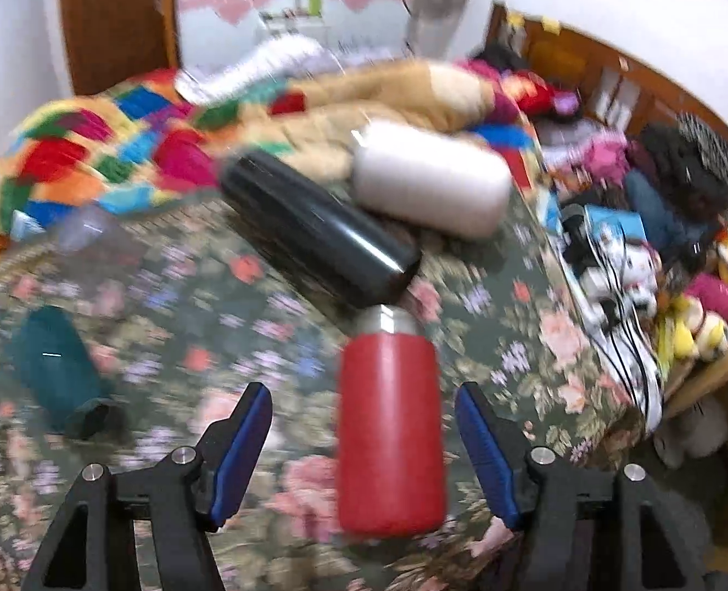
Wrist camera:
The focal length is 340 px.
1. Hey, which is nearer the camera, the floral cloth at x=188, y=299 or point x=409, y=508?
Point x=409, y=508.
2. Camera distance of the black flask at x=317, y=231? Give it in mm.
225 millimeters.
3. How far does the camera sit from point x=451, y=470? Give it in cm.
19.0 centimeters.
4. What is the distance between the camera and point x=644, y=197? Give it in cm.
61.2 centimeters.
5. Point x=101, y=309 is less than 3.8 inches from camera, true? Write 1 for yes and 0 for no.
0
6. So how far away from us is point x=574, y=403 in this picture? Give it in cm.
22.0 centimeters.
